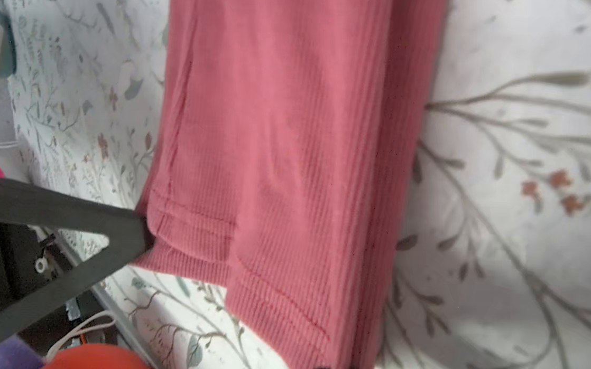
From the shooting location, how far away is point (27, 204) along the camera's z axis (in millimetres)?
158

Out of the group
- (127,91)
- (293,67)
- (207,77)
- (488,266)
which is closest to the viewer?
(488,266)

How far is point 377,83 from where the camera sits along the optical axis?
0.301 feet

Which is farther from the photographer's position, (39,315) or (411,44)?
(39,315)

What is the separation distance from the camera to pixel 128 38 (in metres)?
0.22

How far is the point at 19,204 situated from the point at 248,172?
0.09 metres

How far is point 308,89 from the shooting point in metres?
0.11

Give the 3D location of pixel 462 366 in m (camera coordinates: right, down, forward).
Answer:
(0.048, 0.048, 0.094)

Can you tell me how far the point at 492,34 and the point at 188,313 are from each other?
0.21 m

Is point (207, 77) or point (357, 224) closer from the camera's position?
point (357, 224)

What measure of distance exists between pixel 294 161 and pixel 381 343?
2.51 inches

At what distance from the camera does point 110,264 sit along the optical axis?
0.548 feet

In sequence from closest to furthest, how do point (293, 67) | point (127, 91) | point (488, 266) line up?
point (488, 266) → point (293, 67) → point (127, 91)

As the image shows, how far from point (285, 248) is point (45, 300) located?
10.6cm

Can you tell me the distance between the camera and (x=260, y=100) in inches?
5.04

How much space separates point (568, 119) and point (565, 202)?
0.02m

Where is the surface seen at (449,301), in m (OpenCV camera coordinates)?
(0.044, 0.031, 0.095)

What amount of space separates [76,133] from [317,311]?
29.8cm

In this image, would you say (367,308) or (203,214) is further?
(203,214)

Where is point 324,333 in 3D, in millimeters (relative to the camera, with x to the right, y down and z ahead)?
(11, 49, 124)

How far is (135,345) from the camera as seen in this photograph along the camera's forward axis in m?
0.31

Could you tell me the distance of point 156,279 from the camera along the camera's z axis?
0.834ft

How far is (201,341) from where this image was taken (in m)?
0.22
